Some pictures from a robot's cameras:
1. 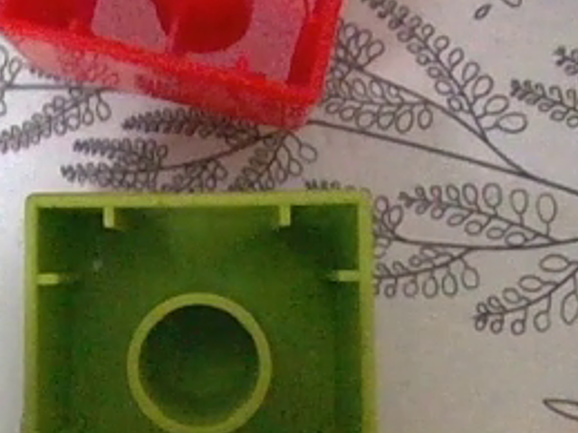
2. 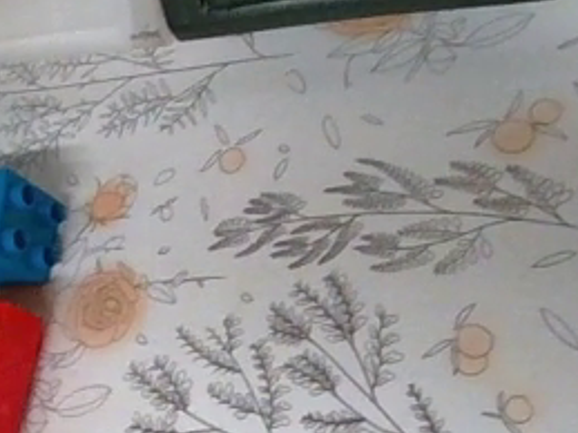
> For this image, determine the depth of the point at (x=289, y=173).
around 11.0 in
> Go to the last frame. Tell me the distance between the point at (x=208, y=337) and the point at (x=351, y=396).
around 1.9 in
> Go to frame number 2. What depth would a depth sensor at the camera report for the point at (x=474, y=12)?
around 10.9 in
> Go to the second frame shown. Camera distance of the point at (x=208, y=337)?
around 10.6 in
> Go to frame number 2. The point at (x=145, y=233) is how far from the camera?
around 11.5 in
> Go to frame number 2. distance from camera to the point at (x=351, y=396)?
around 9.7 in
